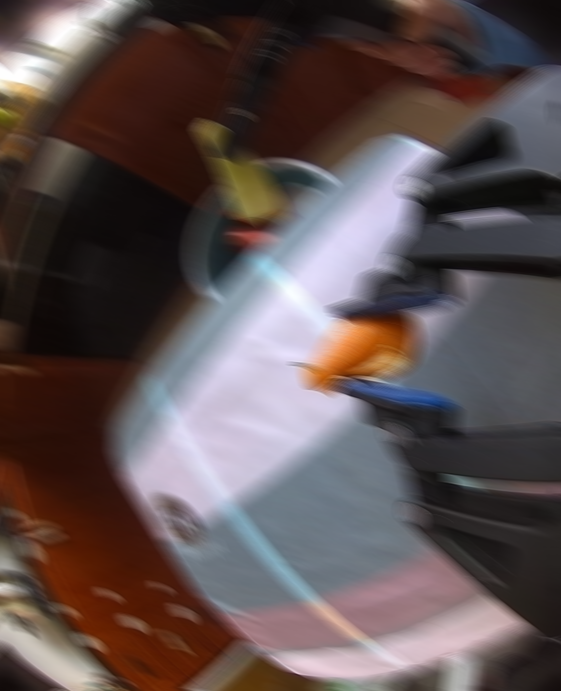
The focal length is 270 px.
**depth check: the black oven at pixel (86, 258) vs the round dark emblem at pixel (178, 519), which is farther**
The black oven.

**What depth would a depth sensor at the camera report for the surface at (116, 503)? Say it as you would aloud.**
Eight hundred sixty-six millimetres.

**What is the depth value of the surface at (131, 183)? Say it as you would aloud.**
Four hundred forty-five millimetres.

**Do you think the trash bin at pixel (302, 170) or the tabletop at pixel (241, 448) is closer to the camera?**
The tabletop.

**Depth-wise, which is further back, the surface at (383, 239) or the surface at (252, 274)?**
The surface at (252, 274).

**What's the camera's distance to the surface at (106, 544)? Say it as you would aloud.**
Six hundred seventy-eight millimetres.

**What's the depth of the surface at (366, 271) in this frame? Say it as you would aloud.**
Two hundred seven millimetres.

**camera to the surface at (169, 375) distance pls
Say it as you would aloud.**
Three hundred nine millimetres.

